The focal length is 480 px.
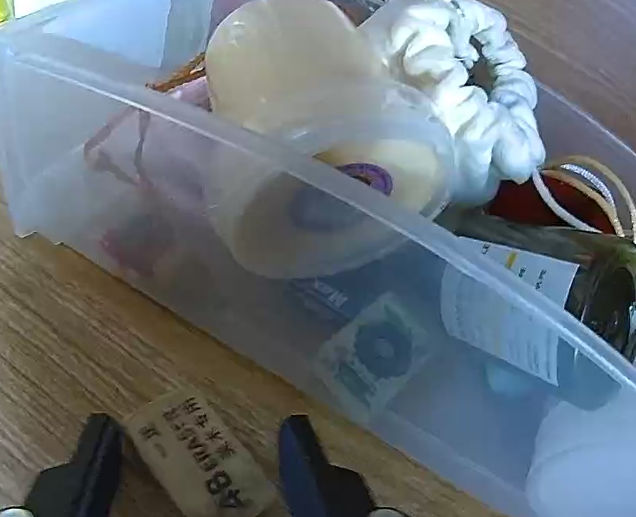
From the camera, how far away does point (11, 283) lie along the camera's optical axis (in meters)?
0.137

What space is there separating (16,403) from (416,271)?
4.34 inches

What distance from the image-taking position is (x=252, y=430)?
13.1 centimetres

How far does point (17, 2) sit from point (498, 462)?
37.4 cm

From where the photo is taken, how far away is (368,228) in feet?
0.307

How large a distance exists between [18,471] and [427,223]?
0.116m

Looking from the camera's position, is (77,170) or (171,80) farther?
(171,80)

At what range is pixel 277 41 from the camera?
0.120 m

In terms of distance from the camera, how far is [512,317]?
0.091 meters

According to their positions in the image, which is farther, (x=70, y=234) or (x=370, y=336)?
(x=70, y=234)

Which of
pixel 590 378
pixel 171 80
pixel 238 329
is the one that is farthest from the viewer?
pixel 171 80

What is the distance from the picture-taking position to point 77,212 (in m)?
0.133

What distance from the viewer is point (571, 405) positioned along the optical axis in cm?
9.7

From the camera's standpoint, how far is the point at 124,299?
14.7 cm

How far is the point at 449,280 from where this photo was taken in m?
0.093

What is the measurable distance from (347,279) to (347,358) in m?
0.028

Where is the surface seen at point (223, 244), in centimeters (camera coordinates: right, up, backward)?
(-2.3, 0.3, -11.6)

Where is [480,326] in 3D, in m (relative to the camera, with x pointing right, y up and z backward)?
(0.034, -0.013, -0.097)

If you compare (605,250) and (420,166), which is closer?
(605,250)

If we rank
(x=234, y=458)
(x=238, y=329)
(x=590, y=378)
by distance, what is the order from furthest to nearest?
(x=238, y=329) → (x=234, y=458) → (x=590, y=378)

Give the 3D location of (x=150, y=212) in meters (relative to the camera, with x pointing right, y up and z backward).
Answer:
(-0.042, 0.012, -0.119)

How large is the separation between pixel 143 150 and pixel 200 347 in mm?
67

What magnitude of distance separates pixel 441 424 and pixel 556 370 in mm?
41
